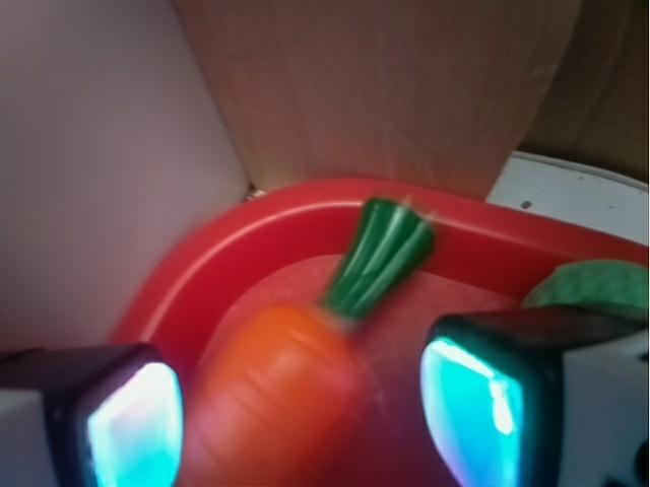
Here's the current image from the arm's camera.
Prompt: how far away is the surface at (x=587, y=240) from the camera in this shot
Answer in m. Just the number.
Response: 0.074

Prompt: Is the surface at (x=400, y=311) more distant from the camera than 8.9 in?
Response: no

